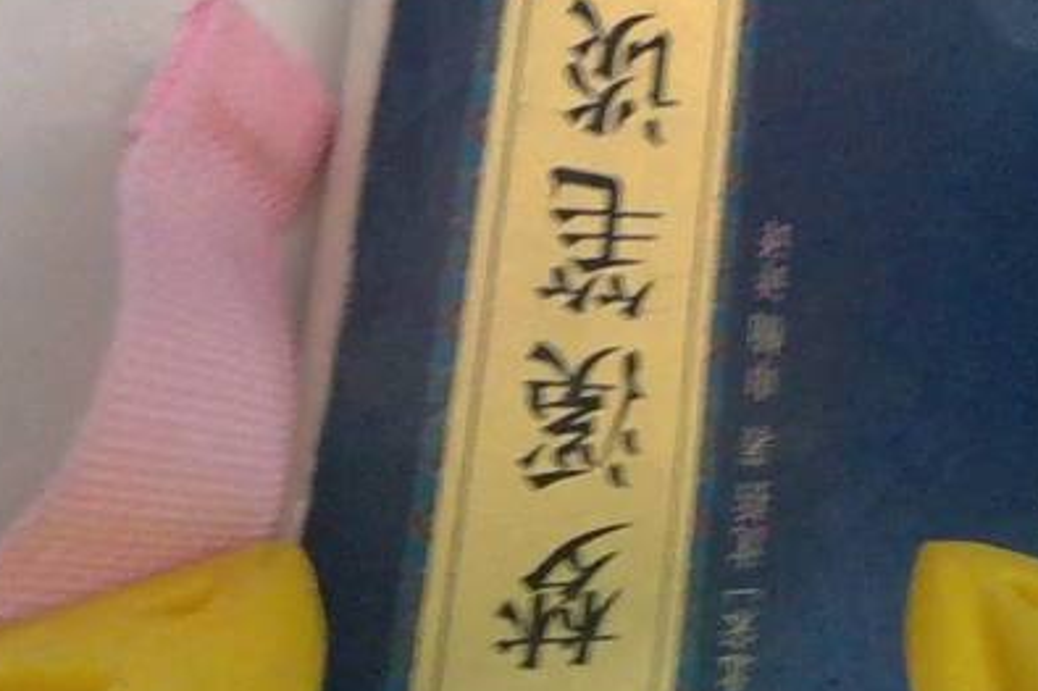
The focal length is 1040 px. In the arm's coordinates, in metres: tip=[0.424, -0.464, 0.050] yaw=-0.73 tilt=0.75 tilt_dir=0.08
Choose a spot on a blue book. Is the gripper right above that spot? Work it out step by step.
Blue book: at (752, 227)
Spot straight below the gripper: (548, 570)
Gap right in the picture: about 0.027 m
Gap up in the picture: about 0.035 m
Picture right, in the arm's axes = (cos(yaw), sin(yaw)) = (cos(-0.73), sin(-0.73)) = (0.745, -0.667)
Picture up, in the arm's axes = (-sin(yaw), cos(yaw)) = (0.667, 0.745)
Move = gap right * picture right + gap up * picture up = 0.027 * (0.745, -0.667) + 0.035 * (0.667, 0.745) = (0.043, 0.008) m
New position = tip + move = (0.424, -0.464) + (0.043, 0.008) = (0.467, -0.456) m
Length of the move = sqrt(0.043^2 + 0.008^2) = 0.044 m
Lined up (within 0.02 m)? 0.044 >= 0.02, so no
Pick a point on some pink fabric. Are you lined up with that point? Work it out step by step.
Pink fabric: at (174, 476)
Spot straight below the gripper: (548, 570)
Gap right in the picture: about -0.035 m
Gap up in the picture: about 0.013 m
Picture right, in the arm's axes = (cos(yaw), sin(yaw)) = (cos(-0.73), sin(-0.73)) = (0.745, -0.667)
Picture up, in the arm's axes = (-sin(yaw), cos(yaw)) = (0.667, 0.745)
Move = gap right * picture right + gap up * picture up = -0.035 * (0.745, -0.667) + 0.013 * (0.667, 0.745) = (-0.017, 0.033) m
New position = tip + move = (0.424, -0.464) + (-0.017, 0.033) = (0.407, -0.431) m
Length of the move = sqrt((-0.017)^2 + 0.033^2) = 0.037 m
Lined up (within 0.02 m)? 0.037 >= 0.02, so no
